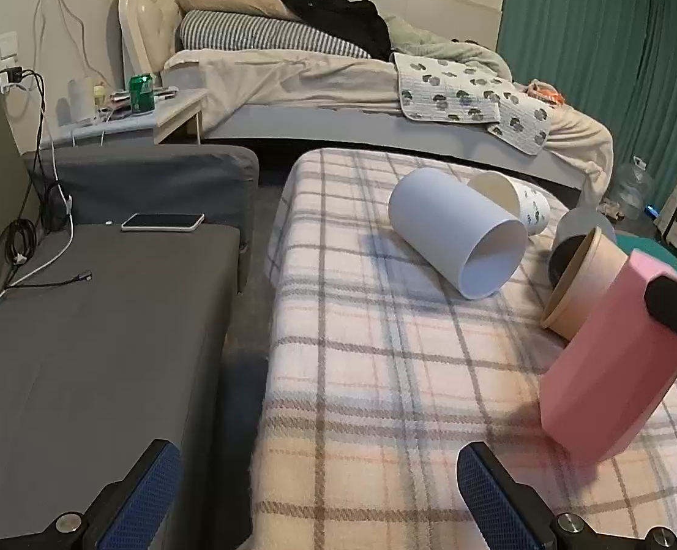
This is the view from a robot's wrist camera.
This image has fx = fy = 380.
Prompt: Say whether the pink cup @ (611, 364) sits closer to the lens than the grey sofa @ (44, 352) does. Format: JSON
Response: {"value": true}

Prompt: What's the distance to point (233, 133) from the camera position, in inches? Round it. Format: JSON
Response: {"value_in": 53}

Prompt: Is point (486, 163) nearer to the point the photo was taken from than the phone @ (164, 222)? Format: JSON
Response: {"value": false}

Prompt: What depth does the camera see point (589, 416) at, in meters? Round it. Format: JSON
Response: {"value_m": 0.14}

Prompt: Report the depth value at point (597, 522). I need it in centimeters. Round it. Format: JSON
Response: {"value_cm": 14}

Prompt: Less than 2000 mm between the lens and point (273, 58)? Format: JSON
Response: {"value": true}

